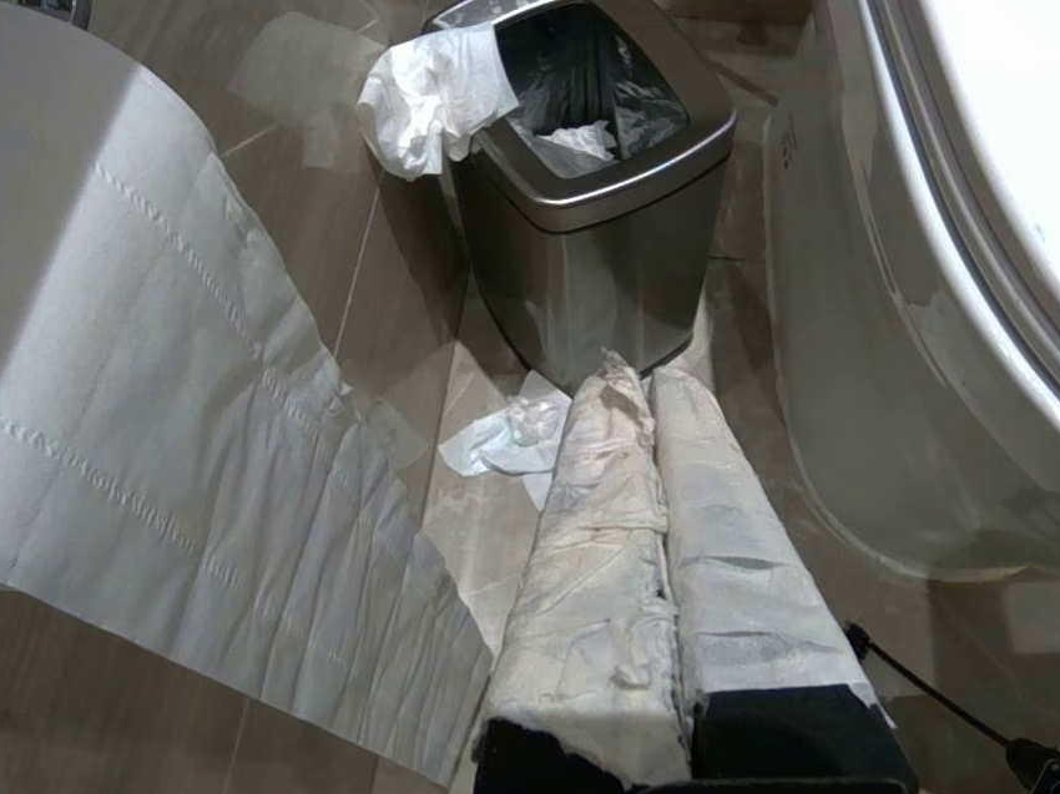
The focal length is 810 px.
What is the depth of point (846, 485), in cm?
69.2
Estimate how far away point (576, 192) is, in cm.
55.6
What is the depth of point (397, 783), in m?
0.643
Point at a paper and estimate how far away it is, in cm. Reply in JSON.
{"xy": [64, 423], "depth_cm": 14.3}
